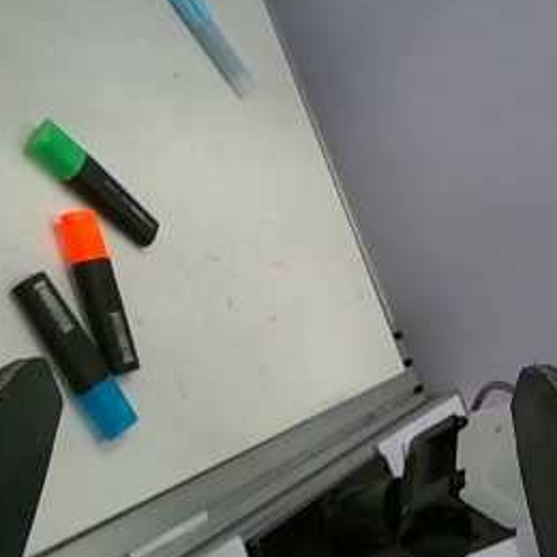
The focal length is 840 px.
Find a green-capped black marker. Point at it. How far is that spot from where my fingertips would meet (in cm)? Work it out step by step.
Where the fingertips would meet: at (281, 381), depth ≈ 14.9 cm
Green-capped black marker: at (54, 148), depth ≈ 52.6 cm
Ahead = object depth - fingertip depth = 52.6 - 14.9 = 37.7 cm
Right of the fingertips ≈ -15.6 cm
Down from the fingertips ≈ -10.3 cm
Total distance = √(ahead² + right² + down²) = √(37.7² + (-15.6)² + (-10.3)²) = 42.1 cm
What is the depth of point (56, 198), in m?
0.534
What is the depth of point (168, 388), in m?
0.556
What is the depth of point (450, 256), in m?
0.866
